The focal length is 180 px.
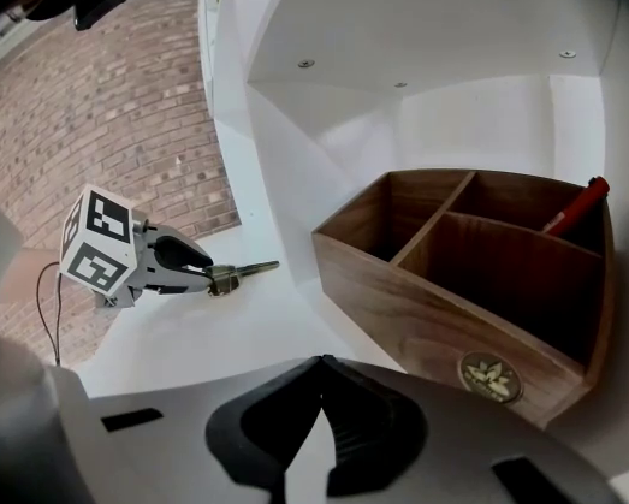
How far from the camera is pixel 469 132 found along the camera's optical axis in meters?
0.218

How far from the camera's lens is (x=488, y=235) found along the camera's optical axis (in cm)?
7.3

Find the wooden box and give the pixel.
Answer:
[470,279]

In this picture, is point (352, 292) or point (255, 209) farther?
point (255, 209)

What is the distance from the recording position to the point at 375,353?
12.3 cm

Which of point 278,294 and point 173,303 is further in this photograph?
point 173,303

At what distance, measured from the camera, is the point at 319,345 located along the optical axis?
14.5 cm

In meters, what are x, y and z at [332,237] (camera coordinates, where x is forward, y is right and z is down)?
(0.176, 0.017, -0.014)

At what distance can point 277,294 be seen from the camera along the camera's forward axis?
23.5 cm

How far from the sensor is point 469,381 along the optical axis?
0.179 ft

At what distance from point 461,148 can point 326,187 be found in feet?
0.873

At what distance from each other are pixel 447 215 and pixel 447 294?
57mm

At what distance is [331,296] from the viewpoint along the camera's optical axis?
18.3cm

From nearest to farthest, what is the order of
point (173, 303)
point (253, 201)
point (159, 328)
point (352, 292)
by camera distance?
1. point (352, 292)
2. point (159, 328)
3. point (173, 303)
4. point (253, 201)

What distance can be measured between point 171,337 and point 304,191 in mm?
248

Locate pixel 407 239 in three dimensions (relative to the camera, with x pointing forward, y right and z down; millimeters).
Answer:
(189, 103, -15)

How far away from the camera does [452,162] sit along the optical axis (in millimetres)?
265

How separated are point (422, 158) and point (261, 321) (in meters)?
0.405
